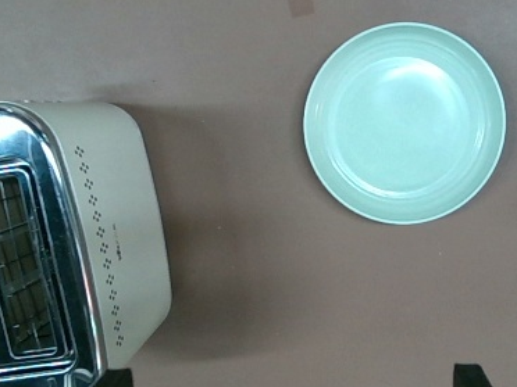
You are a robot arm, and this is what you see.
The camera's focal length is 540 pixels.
The toaster must be brought in line with the gripper. Does it move left or right in the image?
1. left
2. right
Answer:
2. right
moving the gripper 10 cm forward: do the fingertips end up past the toaster?
1. Yes
2. No
Answer:
2. No
If the gripper has to get closer to the mint-green plate near (405, 110), which way should it move vertically in the image, down or up?
1. down
2. up
Answer:
2. up
Given the mint-green plate near (405, 110), is the toaster left or right of it in the image?
1. left
2. right
Answer:
1. left
Up or down in the image: which way must the toaster move to reach the mint-green plate near (405, 110)?
1. up
2. down
Answer:
1. up
